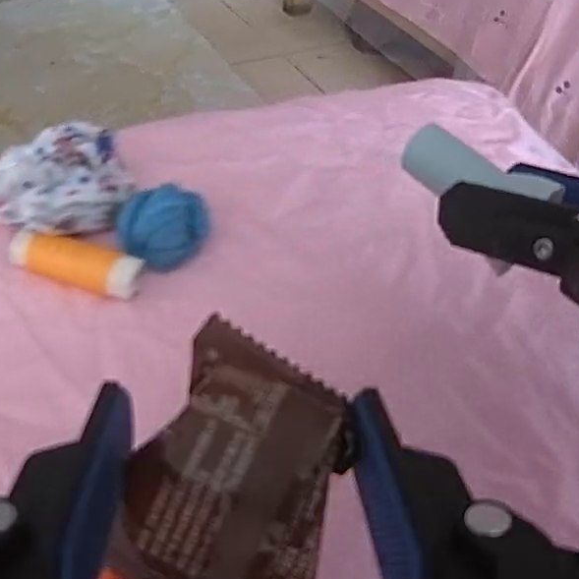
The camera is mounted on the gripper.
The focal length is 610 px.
If a banner gradually covered the image from the bottom up, which of the brown snack wrapper or the blue yarn ball would be hidden first?
the brown snack wrapper
If pixels are streamed from the bottom row upward, does the blue yarn ball arrive before the brown snack wrapper?
no
